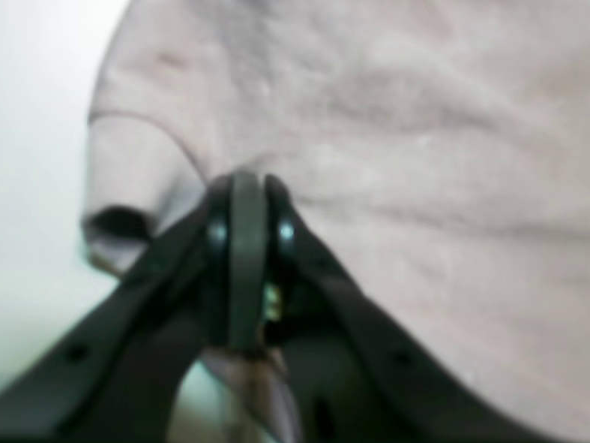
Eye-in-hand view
Estimate the distance from the camera to pixel 185,291. Reply in plain English. Approximately 9 cm.
Which one's further back, pixel 92,360 or pixel 226,198? Reply in plain English. Pixel 226,198.
Order pixel 125,398 and pixel 193,268 by distance to the camera: which is closest? Reply in plain English. Pixel 125,398 is the nearer one.
How far is pixel 136,278 to pixel 92,360? Reply in plain English. Around 2 cm.
